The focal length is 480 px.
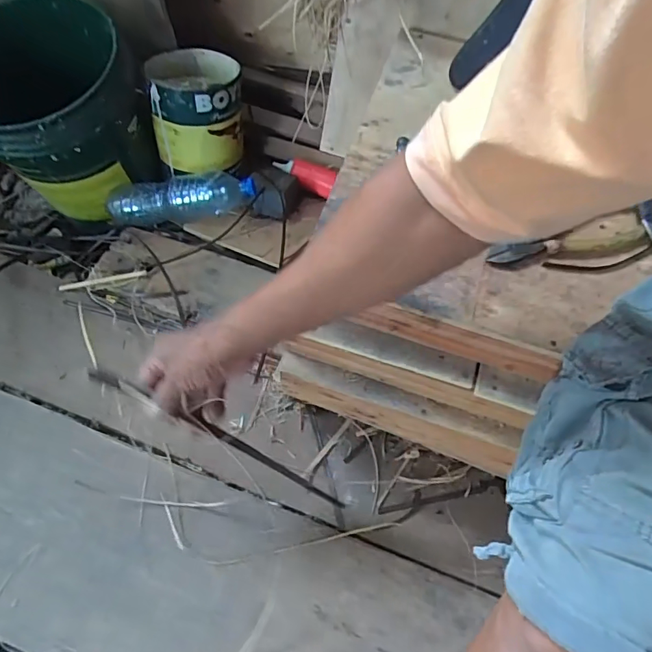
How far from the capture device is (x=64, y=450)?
660 millimetres

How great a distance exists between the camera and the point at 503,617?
0.340 metres

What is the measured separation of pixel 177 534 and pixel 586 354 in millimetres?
523

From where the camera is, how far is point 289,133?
102.0 cm

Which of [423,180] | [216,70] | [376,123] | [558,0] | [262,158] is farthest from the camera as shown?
[262,158]

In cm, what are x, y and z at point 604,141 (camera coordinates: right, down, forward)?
(11.3, -7.4, 19.3)

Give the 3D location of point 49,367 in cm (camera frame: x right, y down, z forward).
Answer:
(-42.7, 6.4, 73.7)

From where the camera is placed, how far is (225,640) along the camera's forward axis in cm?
56.3

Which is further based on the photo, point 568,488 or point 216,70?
point 216,70

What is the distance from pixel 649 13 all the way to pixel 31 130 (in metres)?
0.803

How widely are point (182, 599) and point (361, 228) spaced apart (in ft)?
1.703

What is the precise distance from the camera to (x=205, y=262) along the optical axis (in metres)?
0.835

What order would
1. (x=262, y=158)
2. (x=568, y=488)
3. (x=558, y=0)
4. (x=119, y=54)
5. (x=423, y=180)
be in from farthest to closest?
(x=262, y=158), (x=119, y=54), (x=568, y=488), (x=423, y=180), (x=558, y=0)

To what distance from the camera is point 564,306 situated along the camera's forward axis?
0.442 meters

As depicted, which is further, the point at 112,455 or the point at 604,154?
the point at 112,455

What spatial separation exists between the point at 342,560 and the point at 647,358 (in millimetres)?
446

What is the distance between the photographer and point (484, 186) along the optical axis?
0.826 ft

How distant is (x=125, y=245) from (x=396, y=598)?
0.694 m

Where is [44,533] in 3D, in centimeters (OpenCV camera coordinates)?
(-36.1, 26.6, 61.1)

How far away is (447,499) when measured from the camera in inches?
26.41

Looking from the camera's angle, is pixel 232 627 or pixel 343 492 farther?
pixel 343 492

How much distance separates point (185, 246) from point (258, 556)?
0.523 m

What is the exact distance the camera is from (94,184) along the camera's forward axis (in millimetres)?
855
